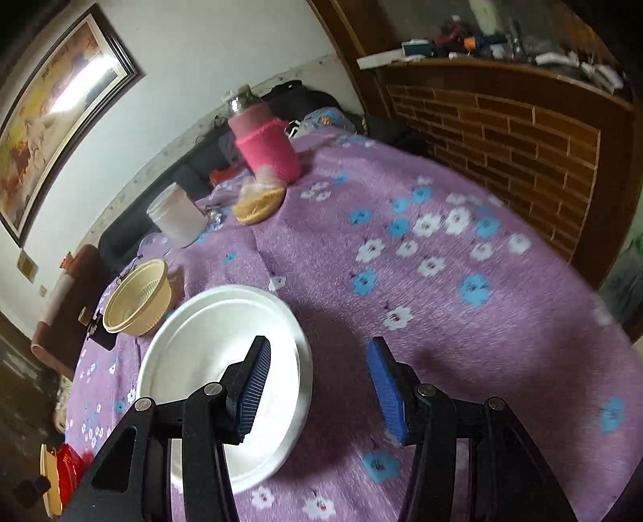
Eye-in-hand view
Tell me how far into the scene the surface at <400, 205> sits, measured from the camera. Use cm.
About 22.6 cm from the camera.
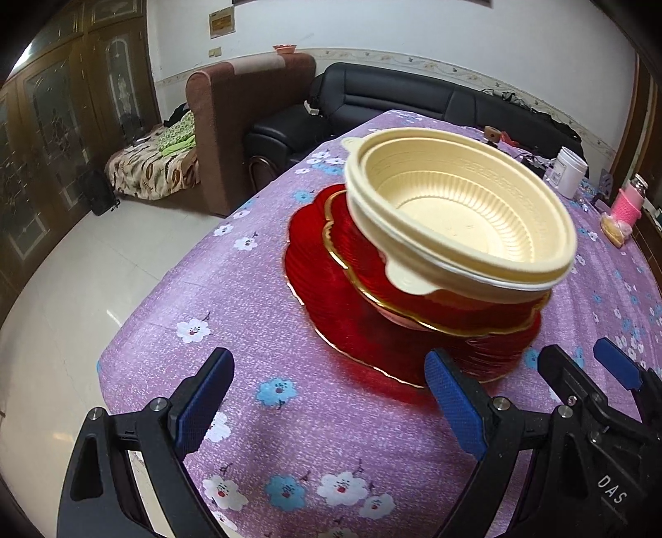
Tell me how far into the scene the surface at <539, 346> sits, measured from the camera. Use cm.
About 16.4 cm from the camera.
